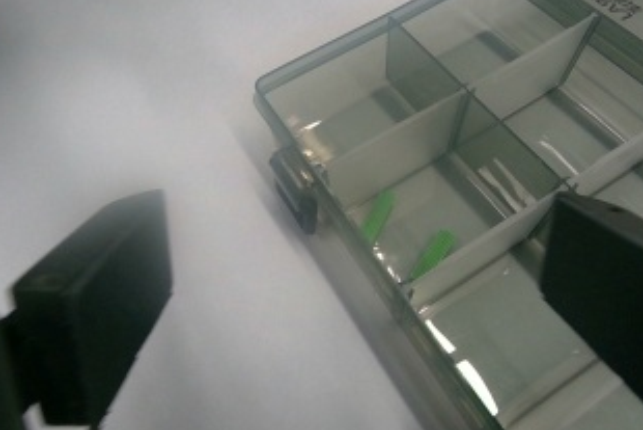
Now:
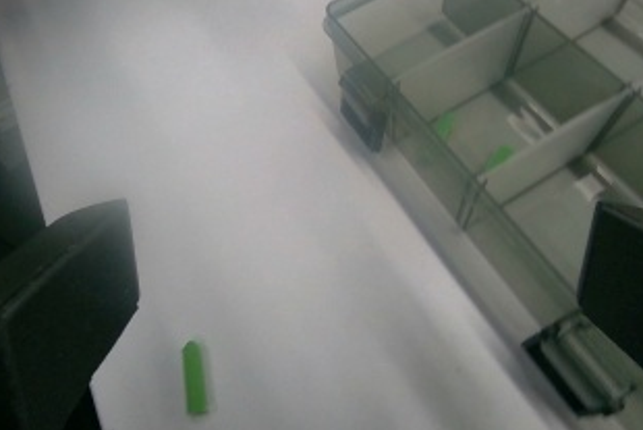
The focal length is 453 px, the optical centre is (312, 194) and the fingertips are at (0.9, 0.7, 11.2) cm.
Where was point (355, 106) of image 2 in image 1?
[285, 190]
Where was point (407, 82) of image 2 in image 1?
[335, 170]
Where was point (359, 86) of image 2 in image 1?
[290, 168]
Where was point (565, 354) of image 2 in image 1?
out of view
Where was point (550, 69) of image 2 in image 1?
[491, 147]
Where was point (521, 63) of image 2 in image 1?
[463, 137]
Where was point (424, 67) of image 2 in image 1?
[353, 154]
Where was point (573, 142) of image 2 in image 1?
[511, 235]
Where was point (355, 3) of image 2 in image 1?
[287, 76]
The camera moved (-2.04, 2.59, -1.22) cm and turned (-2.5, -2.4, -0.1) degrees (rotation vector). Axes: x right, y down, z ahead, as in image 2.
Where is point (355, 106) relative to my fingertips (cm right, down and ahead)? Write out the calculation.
Match in image 1: (285, 190)
Lens distortion: small
With the camera's turn undone = (285, 190) rotated by (2.5, 2.4, 0.1) degrees = (304, 170)
Shift in y = 170 - 106 = 64 px
Pixels from centre = 170 - 194 = -24 px
Depth = (focal length × move down - pixels from centre × move ahead) / shift = (453 × 2.59 - (-24) × (-1.22)) / 64 = (1173.27 - 29.28) / 64 = 1143.99 / 64 = 17.9 cm
Right of the camera = (x - centre x) × depth / focal length = (355 - 312) × 17.9 / 453 = 1.7 cm
Down from the camera = (y - centre y) × depth / focal length = (106 - 194) × 17.9 / 453 = -3.5 cm
From the fingertips = (right, down, depth) - fingertips = (1.7, -3.5, 17.9) - (0.9, 0.7, 11.2) = (0.8, -4.2, 6.7) cm
Between the fingers? no
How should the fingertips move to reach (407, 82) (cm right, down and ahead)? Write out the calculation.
Match in image 1: (335, 170)
Lens distortion: small
With the camera's turn undone = (335, 170) rotated by (2.5, 2.4, 0.1) degrees = (354, 150)
Shift in y = 150 - 82 = 68 px
Pixels from centre = 150 - 194 = -44 px
Depth = (focal length × move down - pixels from centre × move ahead) / shift = (453 × 2.59 - (-44) × (-1.22)) / 68 = (1173.27 - 53.68) / 68 = 1119.59 / 68 = 16.5 cm
Right of the camera = (x - centre x) × depth / focal length = (407 - 312) × 16.5 / 453 = 3.5 cm
Down from the camera = (y - centre y) × depth / focal length = (82 - 194) × 16.5 / 453 = -4.1 cm
From the fingertips = (right, down, depth) - fingertips = (3.5, -4.1, 16.5) - (0.9, 0.7, 11.2) = (2.6, -4.8, 5.3) cm
Between the fingers? no
